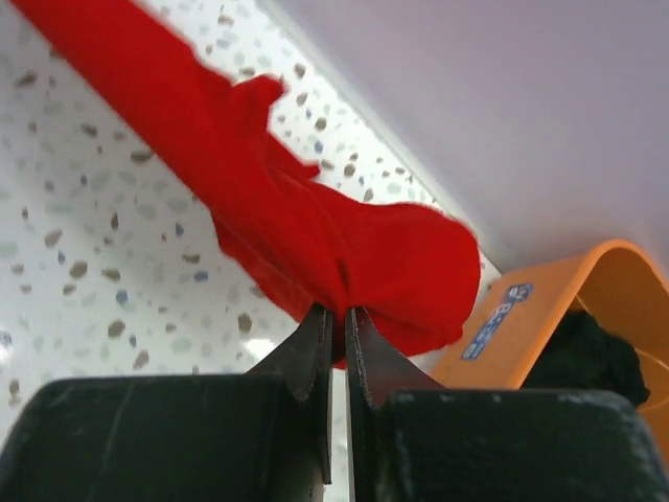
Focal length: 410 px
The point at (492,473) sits 0.03 meters from the camera.
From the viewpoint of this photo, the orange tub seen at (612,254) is 0.45 meters away.
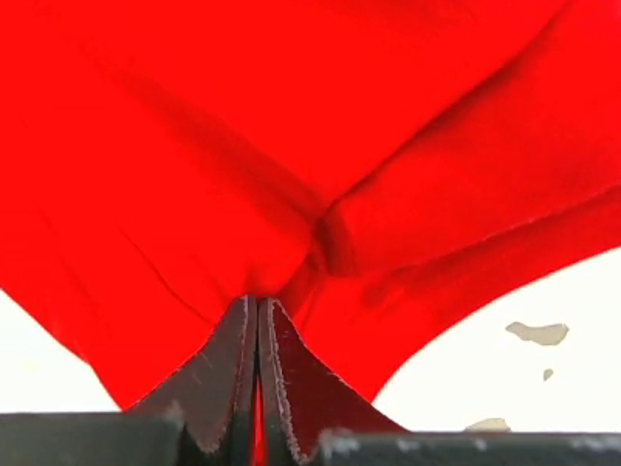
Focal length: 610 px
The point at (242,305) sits 0.14 meters from the camera.
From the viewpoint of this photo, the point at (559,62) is 0.15 meters away.
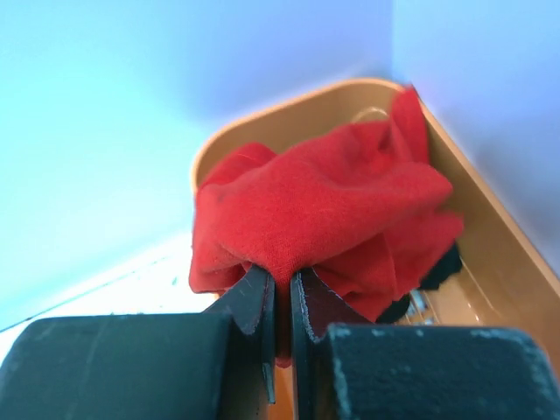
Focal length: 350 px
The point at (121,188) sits 0.45 meters from the camera.
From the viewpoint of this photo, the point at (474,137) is 0.32 meters away.
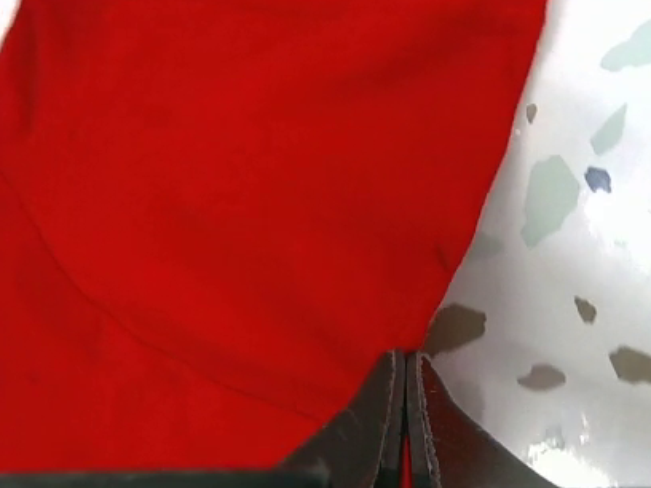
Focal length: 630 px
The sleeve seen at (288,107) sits 0.20 meters from the camera.
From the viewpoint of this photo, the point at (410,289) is 0.19 meters away.
